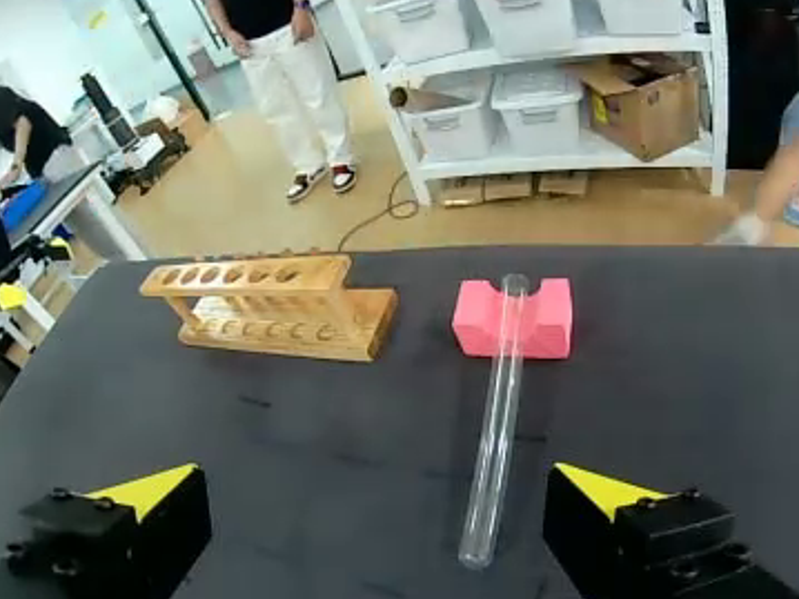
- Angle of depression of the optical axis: 43 degrees
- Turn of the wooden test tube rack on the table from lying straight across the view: 13 degrees
